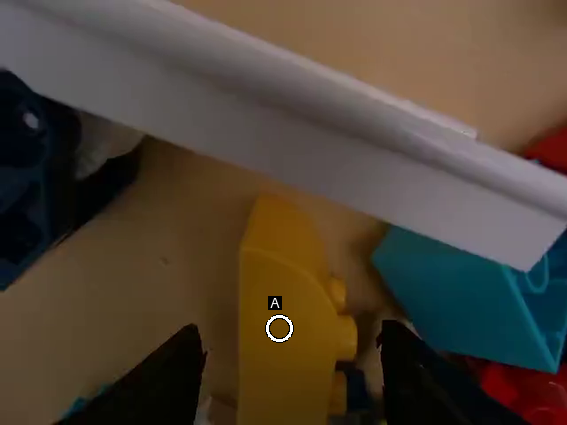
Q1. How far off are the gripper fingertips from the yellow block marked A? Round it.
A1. 3 centimeters

